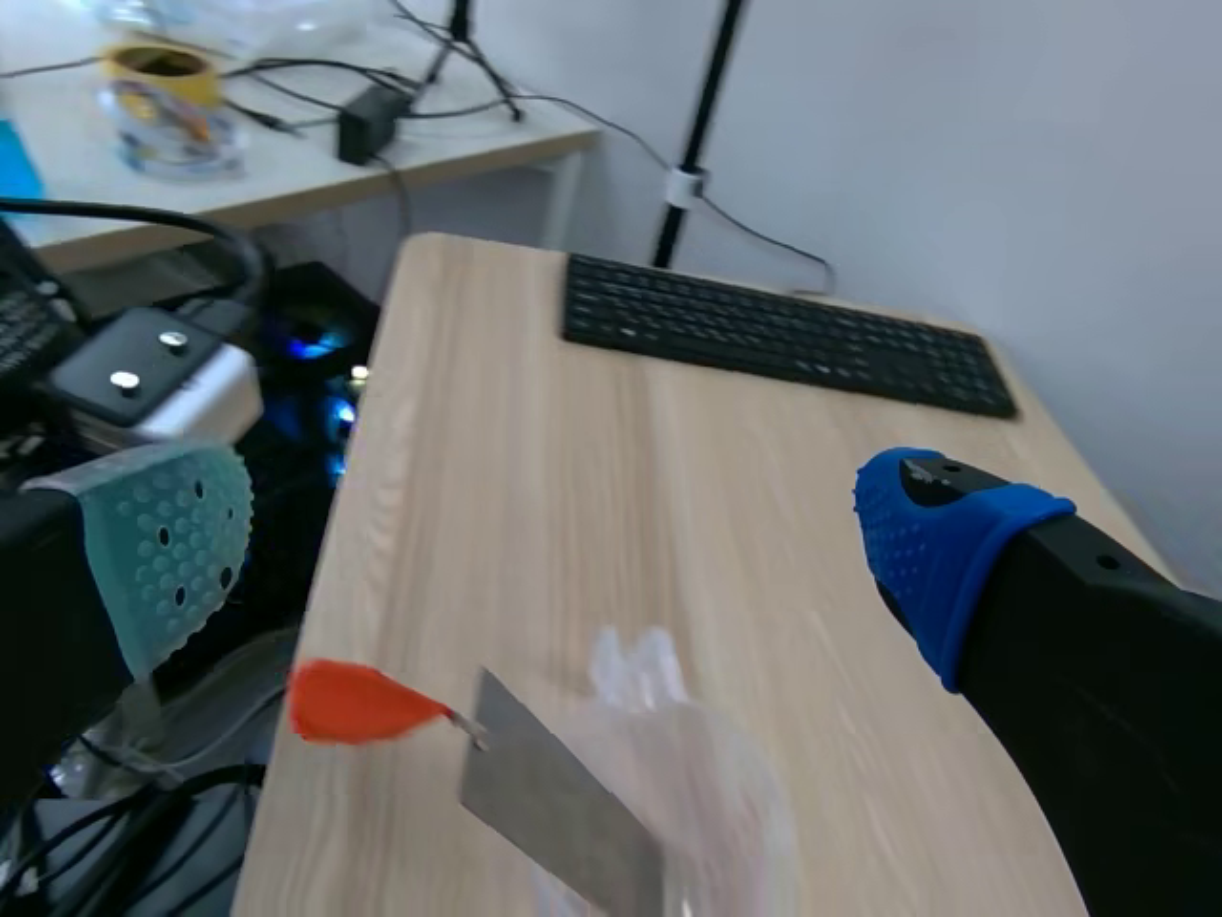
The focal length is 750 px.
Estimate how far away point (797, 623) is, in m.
0.439
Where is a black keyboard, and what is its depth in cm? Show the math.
Pixel: (783, 335)
Opposite edges: (566, 297), (1002, 377)
Size in the image = √((1002 - 566)² + (377 - 297)²) = 443 px
Actual size ≈ 40.8 cm
Distance from the camera = focal length × actual size / size in the image = 750 × 40.8 / 443 = 69.1 cm
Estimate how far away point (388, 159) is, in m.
0.753
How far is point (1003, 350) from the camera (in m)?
0.763
